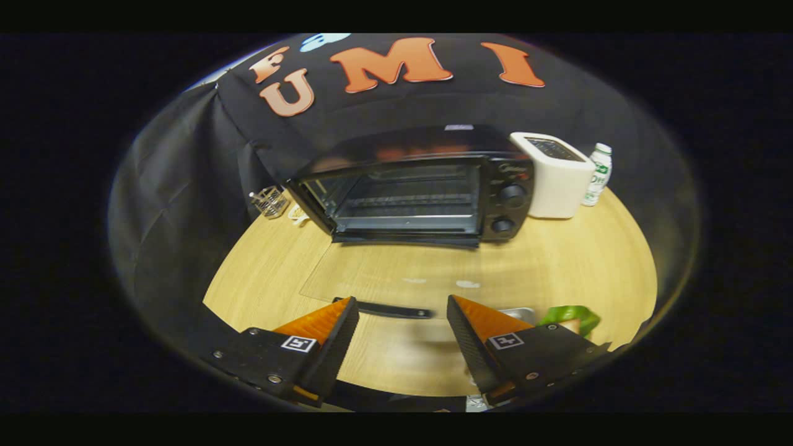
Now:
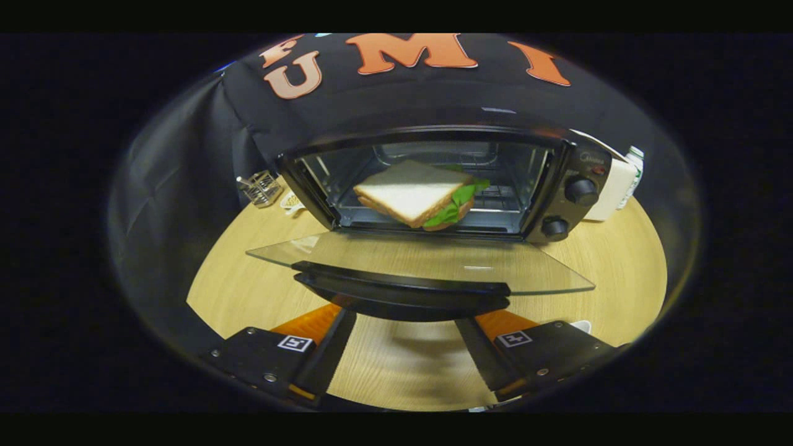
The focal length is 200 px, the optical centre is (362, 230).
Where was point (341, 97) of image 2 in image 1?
[333, 116]
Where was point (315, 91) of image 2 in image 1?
[309, 109]
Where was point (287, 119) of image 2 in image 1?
[287, 135]
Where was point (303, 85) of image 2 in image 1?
[297, 103]
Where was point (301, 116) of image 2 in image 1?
[299, 132]
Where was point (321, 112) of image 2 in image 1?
[317, 129]
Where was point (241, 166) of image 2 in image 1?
[248, 180]
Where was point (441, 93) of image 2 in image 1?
[421, 106]
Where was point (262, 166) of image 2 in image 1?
[269, 181]
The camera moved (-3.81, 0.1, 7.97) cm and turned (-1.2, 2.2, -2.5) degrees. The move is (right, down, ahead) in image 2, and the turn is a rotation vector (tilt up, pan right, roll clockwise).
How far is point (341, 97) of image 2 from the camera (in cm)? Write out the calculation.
Match in image 1: (333, 116)
Lens distortion: too large to triangulate
Estimated depth: about 49.0 cm
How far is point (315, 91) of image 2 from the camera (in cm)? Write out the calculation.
Match in image 1: (309, 109)
Lens distortion: too large to triangulate
Estimated depth: about 48.6 cm
